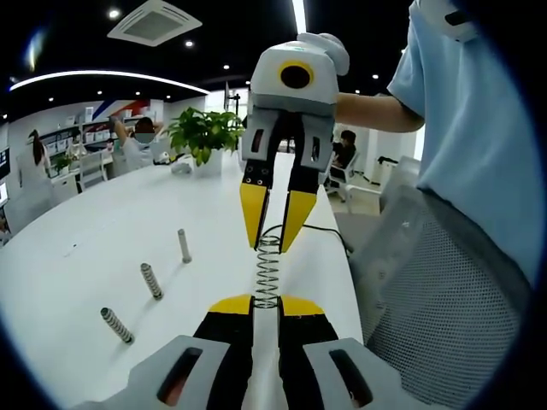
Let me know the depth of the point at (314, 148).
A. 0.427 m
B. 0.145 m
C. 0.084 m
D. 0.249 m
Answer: B
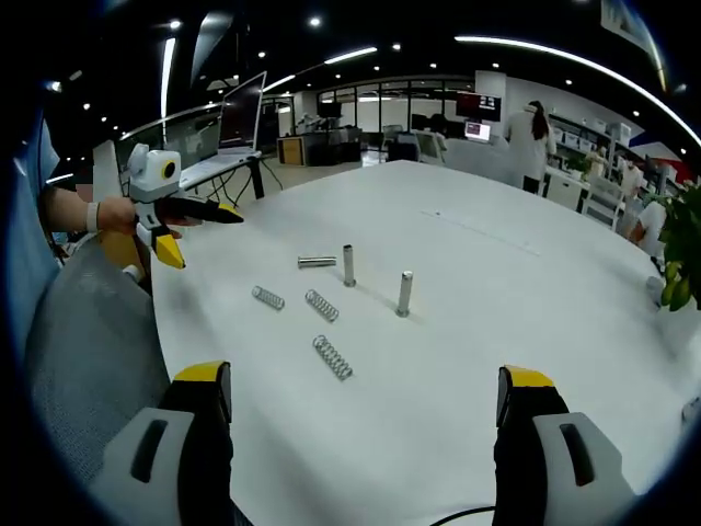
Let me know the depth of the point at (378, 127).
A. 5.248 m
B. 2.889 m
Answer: A
